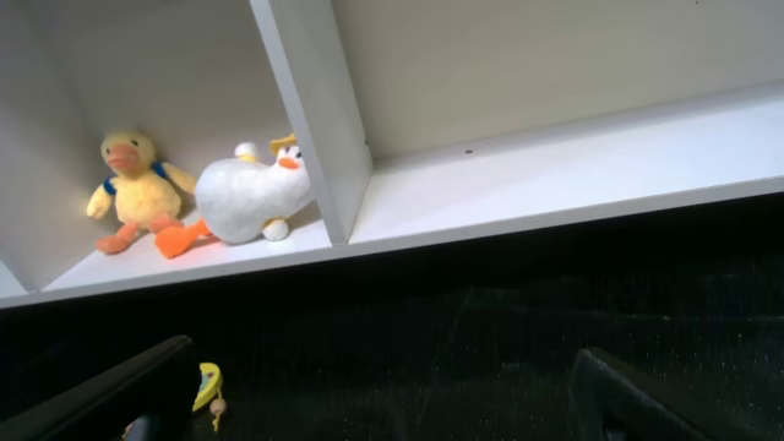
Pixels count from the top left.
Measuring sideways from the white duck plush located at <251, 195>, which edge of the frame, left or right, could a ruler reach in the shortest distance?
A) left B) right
A)
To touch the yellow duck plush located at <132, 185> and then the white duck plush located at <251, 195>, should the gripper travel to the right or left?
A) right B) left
A)
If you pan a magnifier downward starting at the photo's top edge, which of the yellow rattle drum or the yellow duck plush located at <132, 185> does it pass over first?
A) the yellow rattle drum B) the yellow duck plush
B)
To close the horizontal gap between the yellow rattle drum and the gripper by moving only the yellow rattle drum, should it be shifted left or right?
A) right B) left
A)
